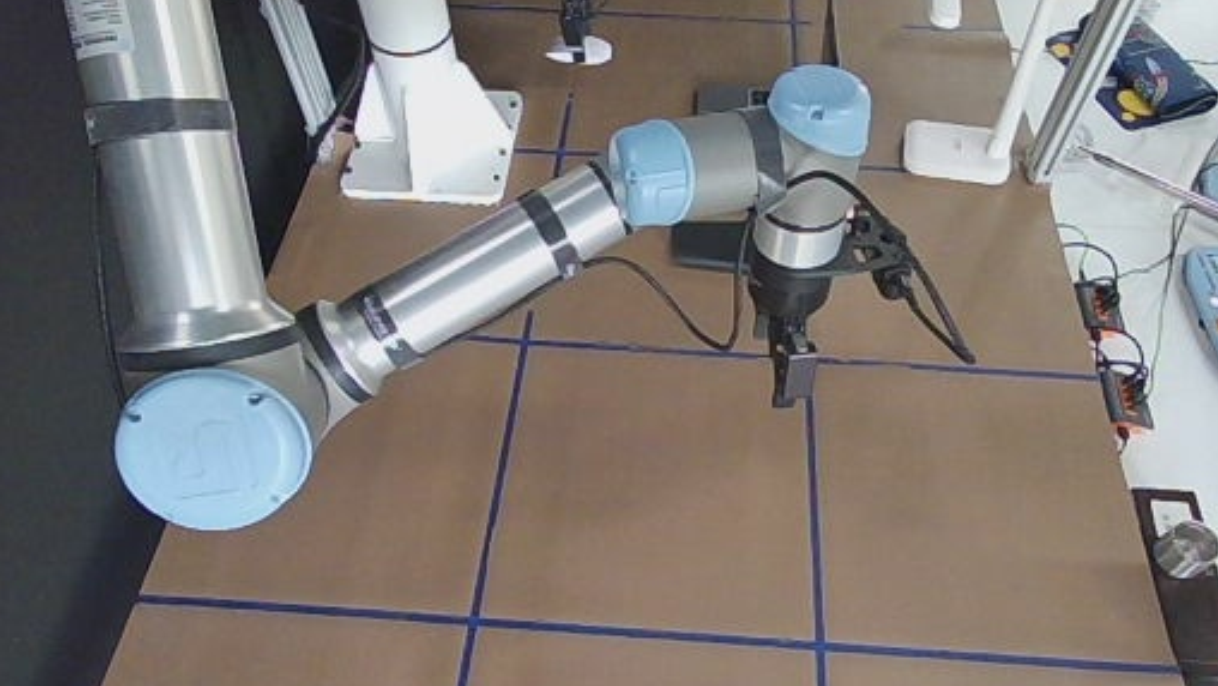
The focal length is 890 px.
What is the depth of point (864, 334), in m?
1.260
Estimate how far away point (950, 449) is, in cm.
115.6
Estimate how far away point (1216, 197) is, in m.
1.523
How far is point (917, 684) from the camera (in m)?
0.981
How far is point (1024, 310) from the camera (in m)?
1.292
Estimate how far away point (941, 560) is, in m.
1.067
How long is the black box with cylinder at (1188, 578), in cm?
22.3
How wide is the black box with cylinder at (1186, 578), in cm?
9.4
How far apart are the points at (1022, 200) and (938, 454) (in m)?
0.518
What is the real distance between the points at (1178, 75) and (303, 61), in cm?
159.5
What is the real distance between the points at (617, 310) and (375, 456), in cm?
39.5
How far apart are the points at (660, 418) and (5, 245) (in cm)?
75.1
